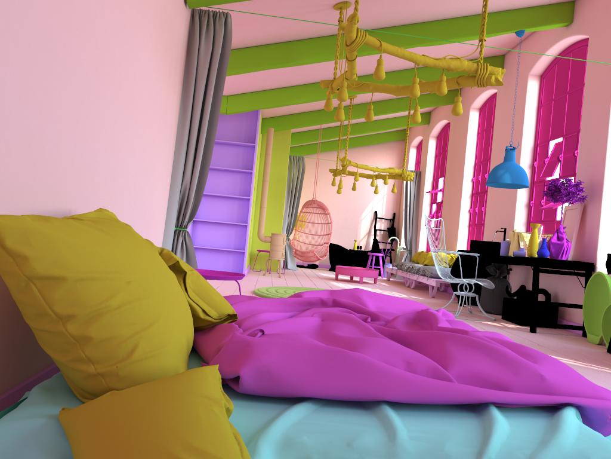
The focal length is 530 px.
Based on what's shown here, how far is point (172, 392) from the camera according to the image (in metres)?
1.38

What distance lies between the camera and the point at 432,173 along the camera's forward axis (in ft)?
41.9

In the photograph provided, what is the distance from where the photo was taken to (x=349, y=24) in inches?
162

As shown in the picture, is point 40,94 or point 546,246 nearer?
point 40,94

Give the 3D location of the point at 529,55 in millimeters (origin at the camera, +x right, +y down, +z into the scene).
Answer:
(3335, -2671, 7877)

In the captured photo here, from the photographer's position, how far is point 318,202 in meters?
11.1

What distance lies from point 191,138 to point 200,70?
0.62m

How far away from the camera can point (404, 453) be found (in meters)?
1.51

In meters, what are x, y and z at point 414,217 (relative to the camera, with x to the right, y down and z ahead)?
(2.68, -0.45, 13.04)

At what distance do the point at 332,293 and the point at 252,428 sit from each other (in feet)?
5.55

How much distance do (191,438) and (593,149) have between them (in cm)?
617

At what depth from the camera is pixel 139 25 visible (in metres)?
3.21

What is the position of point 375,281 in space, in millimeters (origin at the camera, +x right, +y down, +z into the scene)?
(1432, 930, 10811)

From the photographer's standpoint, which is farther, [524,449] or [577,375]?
[577,375]

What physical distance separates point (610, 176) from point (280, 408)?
5488 millimetres

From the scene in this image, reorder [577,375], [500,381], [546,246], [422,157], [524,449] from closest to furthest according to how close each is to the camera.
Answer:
[524,449]
[500,381]
[577,375]
[546,246]
[422,157]

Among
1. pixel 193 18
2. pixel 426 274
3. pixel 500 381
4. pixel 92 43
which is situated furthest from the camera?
pixel 426 274

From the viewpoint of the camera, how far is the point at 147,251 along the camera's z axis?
1.92 metres

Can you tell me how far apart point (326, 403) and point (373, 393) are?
174 mm

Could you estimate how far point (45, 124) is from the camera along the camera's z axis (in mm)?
2055

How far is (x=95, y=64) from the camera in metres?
2.53

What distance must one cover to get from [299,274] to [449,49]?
560 centimetres

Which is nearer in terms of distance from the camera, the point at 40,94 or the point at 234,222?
the point at 40,94
